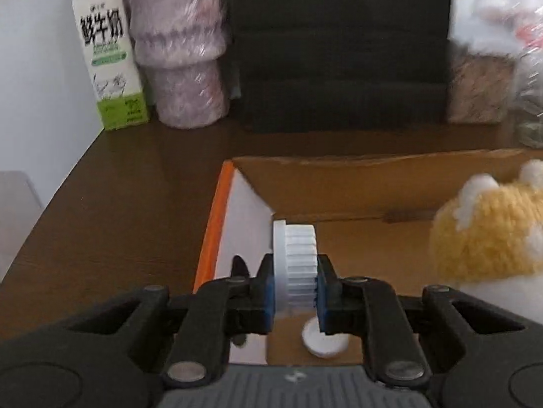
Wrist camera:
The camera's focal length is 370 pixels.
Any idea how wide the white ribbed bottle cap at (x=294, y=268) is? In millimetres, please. 16
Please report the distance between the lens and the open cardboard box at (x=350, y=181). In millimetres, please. 315
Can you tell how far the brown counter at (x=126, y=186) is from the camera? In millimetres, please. 395
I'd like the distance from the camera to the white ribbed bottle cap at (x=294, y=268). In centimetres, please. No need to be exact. 13
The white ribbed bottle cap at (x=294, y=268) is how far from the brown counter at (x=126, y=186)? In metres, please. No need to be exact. 0.33
